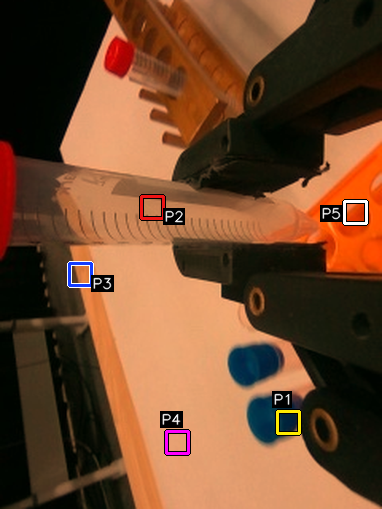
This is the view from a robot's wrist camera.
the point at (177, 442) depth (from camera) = 34.5 cm
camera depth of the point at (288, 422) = 12.0 cm
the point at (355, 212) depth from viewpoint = 17.6 cm
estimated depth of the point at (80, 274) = 60.2 cm
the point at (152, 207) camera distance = 7.1 cm
